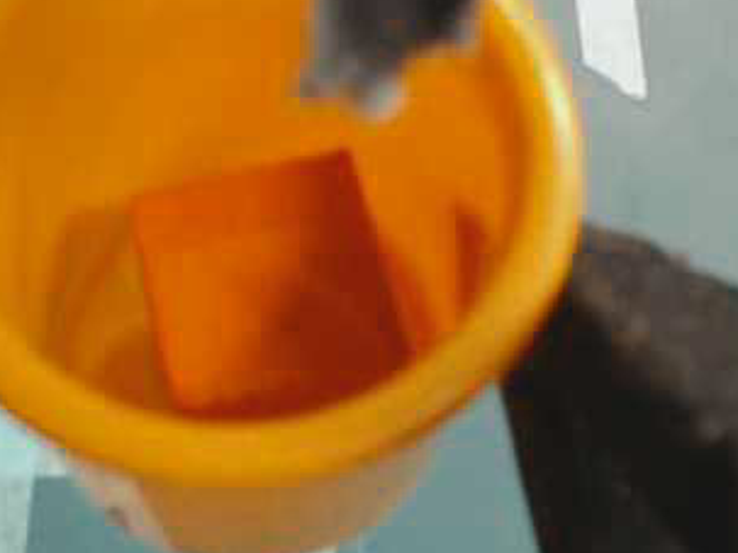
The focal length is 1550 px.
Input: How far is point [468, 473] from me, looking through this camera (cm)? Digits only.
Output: 27.2
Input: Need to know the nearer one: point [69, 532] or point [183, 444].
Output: point [183, 444]
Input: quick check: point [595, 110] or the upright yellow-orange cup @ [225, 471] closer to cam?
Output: upright yellow-orange cup @ [225, 471]
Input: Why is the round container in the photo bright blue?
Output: It isn't blue; it's yellow-orange.
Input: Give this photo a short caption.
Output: Orange block inside a yellow-orange cup
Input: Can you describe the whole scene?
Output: A round yellow-orange container, seen from above, holds a square-looking orange object. A dark, blurry shape reaches in over the container from the top, and another dark shape lies to the right. The surface around it is grey, with a white strip near the top right corner.
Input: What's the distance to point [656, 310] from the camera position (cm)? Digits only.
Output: 10.5
